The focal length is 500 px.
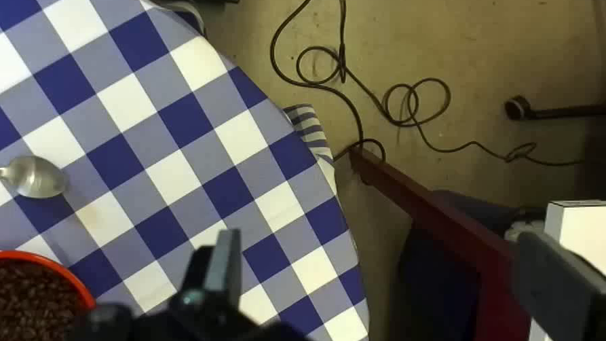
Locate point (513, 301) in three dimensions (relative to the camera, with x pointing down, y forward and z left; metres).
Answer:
(0.192, 0.735, -0.307)

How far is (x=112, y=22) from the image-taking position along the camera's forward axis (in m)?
0.472

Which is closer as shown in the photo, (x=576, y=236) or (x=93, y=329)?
(x=93, y=329)

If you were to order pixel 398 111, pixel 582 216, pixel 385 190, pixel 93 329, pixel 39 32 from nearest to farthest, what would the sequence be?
pixel 93 329
pixel 39 32
pixel 582 216
pixel 385 190
pixel 398 111

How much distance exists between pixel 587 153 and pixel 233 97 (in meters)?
1.390

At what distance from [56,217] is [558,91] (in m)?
1.436

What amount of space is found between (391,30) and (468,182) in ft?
1.612

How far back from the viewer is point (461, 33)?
1386mm

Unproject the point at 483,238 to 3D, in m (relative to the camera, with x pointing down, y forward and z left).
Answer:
(0.106, 0.785, -0.280)

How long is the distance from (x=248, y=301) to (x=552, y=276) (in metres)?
0.448

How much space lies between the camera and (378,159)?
125.8 cm

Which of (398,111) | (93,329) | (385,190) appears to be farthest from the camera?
(398,111)

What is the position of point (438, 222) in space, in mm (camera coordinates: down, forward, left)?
(93, 897, -241)

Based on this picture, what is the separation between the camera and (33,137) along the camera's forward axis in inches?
18.45

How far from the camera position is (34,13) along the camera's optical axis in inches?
17.87

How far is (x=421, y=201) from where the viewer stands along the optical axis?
95.2 centimetres

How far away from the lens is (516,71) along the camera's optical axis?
1.449 meters

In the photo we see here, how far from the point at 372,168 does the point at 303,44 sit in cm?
36.6

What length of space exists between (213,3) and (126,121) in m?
0.803

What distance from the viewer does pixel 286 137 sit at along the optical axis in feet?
1.747

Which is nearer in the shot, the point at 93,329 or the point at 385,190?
the point at 93,329

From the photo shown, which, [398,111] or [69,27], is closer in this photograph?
[69,27]

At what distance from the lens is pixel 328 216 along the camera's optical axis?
1.834ft
